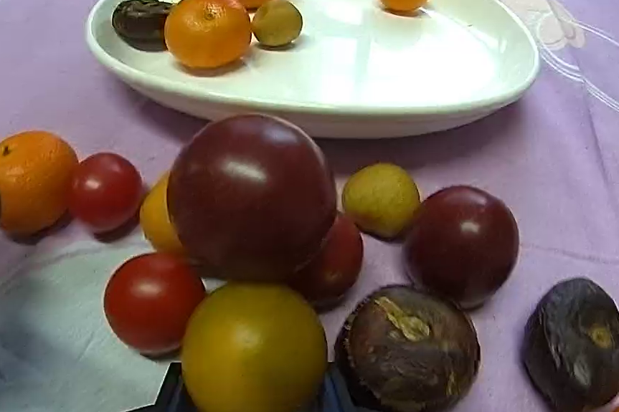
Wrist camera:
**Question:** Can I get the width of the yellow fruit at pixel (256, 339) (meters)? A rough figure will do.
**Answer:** Around 0.04 m, I'd say.

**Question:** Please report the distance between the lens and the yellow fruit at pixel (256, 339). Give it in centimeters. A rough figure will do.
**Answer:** I'd say 10 cm.

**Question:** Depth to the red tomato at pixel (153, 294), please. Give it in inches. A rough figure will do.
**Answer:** Looks like 5 in.

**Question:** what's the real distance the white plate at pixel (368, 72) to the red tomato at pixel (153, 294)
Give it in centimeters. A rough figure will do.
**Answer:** Around 17 cm.

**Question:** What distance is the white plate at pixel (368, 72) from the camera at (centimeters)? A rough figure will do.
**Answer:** The white plate at pixel (368, 72) sits about 21 cm away.

